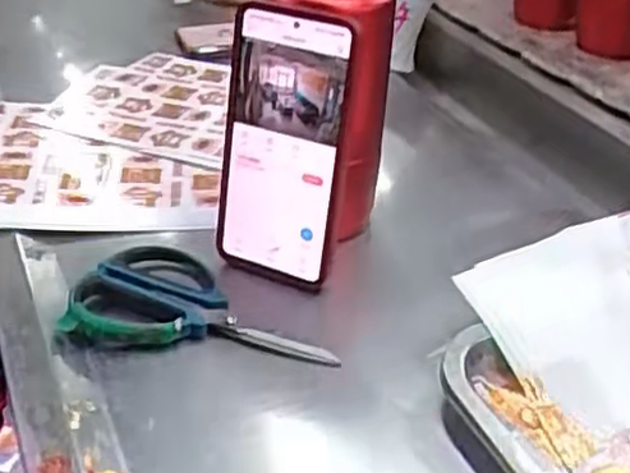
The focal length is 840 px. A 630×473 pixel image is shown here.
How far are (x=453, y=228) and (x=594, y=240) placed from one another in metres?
0.120

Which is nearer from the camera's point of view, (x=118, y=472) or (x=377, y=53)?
(x=118, y=472)

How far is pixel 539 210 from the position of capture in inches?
26.42

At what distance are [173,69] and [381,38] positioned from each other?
38.0 cm

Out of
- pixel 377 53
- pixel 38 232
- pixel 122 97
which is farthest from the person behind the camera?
pixel 122 97

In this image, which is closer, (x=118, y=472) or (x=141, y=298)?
(x=118, y=472)

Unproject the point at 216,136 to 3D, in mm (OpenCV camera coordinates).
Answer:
(-85, -87, 729)

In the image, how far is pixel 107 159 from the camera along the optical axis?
0.679 m

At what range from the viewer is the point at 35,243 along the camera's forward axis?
575 mm

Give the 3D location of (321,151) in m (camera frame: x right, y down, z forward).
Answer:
(0.004, -0.051, 0.501)

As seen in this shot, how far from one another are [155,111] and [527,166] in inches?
13.27

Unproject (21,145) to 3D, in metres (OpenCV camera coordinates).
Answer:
(-0.237, -0.074, 0.682)

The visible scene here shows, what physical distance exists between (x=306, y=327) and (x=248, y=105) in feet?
0.472

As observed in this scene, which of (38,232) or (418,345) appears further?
(38,232)

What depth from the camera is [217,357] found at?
48.4 cm

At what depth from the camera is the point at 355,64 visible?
490 millimetres

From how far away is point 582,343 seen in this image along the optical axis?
46.2cm

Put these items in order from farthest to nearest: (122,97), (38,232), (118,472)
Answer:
(122,97) → (38,232) → (118,472)

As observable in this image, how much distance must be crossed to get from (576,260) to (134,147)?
1.231 feet

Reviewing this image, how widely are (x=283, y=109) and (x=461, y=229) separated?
0.187 metres

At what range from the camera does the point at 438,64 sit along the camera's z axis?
0.934m

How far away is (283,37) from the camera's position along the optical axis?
1.645ft

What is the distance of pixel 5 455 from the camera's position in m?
0.751
